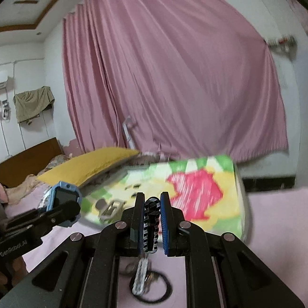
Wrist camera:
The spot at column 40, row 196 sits 124 cm from the camera.
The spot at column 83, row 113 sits 173 cm from the camera.
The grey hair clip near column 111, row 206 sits 28 cm from the camera.
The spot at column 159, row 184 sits 38 cm from the camera.
